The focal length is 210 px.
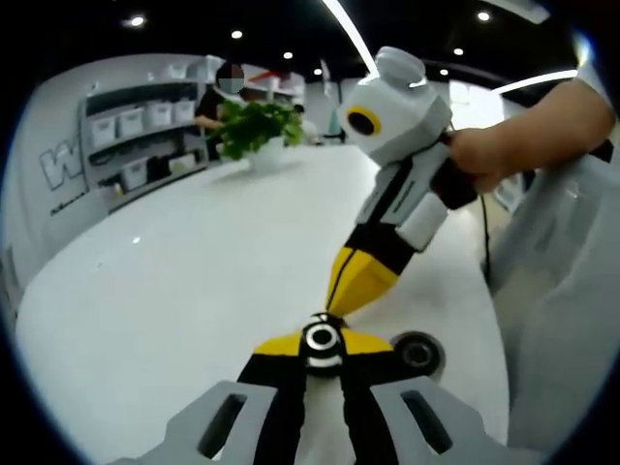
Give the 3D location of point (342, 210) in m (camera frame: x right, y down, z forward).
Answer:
(0.044, -0.047, 0.351)

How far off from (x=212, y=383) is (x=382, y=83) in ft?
0.760

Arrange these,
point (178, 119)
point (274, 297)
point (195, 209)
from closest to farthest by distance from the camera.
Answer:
point (274, 297) → point (195, 209) → point (178, 119)

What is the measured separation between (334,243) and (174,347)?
0.699 feet

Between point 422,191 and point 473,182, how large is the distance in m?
0.086

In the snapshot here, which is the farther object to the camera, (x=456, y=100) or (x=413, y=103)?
(x=456, y=100)

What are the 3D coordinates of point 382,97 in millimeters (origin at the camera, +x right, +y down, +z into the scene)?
(41, -88, 103)

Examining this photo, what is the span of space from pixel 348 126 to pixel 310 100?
211.83 inches

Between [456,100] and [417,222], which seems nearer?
[417,222]

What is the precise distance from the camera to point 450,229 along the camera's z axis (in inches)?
10.72

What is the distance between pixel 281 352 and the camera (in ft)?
0.269

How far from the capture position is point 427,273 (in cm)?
19.3

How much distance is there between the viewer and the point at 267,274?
21.1 cm

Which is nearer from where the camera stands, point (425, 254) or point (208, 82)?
point (425, 254)

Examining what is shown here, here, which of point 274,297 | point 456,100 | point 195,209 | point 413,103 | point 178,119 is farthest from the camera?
point 456,100

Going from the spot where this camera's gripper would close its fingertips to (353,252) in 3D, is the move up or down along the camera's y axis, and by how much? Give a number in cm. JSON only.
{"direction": "up", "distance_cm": 4.8}

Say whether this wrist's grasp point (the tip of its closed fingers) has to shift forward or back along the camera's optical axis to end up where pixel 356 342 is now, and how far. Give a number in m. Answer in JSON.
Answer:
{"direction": "back", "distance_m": 0.024}

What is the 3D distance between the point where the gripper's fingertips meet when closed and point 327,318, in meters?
0.019

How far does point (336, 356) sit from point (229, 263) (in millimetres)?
172

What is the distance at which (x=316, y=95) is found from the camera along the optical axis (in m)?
4.223

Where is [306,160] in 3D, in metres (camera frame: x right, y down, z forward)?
(-0.047, -0.359, 0.907)

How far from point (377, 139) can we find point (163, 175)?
2394 millimetres

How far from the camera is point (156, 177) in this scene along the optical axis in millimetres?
1638

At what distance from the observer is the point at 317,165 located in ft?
2.549

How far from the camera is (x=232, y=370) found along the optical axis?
11.5cm

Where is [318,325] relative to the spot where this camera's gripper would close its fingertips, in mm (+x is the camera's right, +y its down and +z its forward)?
(-3, 0, 13)

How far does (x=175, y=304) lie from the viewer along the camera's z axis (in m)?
0.169
